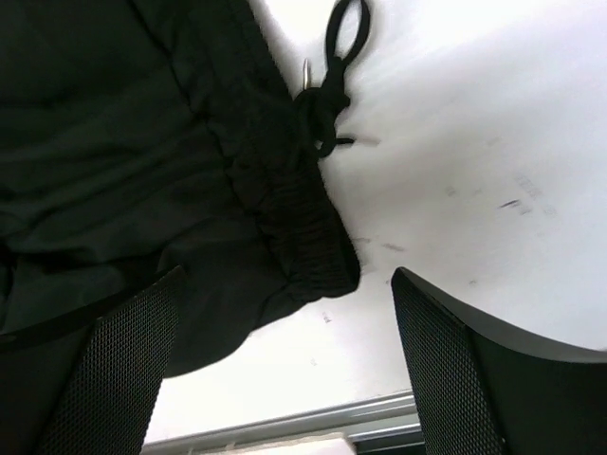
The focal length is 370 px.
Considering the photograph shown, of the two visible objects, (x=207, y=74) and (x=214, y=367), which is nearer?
(x=207, y=74)

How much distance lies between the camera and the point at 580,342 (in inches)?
9.33

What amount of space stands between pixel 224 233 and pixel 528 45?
16.2 centimetres

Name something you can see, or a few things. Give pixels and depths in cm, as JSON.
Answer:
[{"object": "drawstring", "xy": [337, 46], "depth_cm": 16.3}]

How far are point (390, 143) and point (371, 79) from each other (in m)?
0.033

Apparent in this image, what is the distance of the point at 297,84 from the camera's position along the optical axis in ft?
0.565

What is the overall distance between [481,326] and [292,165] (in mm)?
112

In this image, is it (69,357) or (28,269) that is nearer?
(69,357)

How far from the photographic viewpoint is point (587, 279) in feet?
0.694

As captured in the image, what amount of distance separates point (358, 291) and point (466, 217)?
8.0 centimetres

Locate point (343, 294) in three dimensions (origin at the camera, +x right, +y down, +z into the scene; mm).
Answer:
(22, 33, 206)

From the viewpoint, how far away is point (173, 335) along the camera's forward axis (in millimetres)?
137

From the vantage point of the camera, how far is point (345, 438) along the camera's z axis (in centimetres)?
32.6

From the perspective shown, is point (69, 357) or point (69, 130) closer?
point (69, 357)

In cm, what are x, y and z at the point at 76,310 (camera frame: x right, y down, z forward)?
(-6.0, 2.0, 9.6)

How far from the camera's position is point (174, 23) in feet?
0.489

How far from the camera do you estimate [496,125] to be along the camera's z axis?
17.4 cm

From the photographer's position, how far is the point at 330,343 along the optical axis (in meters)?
0.269
